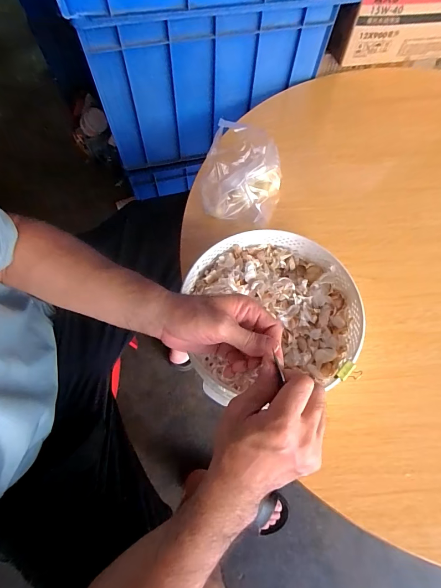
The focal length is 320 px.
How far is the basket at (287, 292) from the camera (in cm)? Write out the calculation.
Opposite edges: (181, 292), (359, 293)
Actual size ≈ 24.6 cm
Apparent size = √((359 − 181)² + (293 − 292)²) = 178 px
Depth = focal length × actual size ÷ apparent size = 320 × 24.6 ÷ 178 = 44.2 cm
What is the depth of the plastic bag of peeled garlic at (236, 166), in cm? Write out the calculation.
Opposite edges: (239, 123), (239, 222)
Actual size ≈ 15.9 cm
Apparent size = 222 − 123 = 99 px
Depth = focal length × actual size ÷ apparent size = 320 × 15.9 ÷ 99 = 51.4 cm
